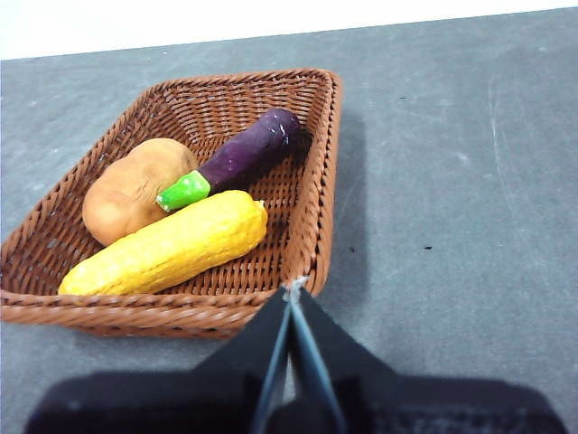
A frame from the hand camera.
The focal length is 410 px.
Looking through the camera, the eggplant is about twelve inches away.
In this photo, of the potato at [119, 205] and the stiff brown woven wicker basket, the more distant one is the stiff brown woven wicker basket.
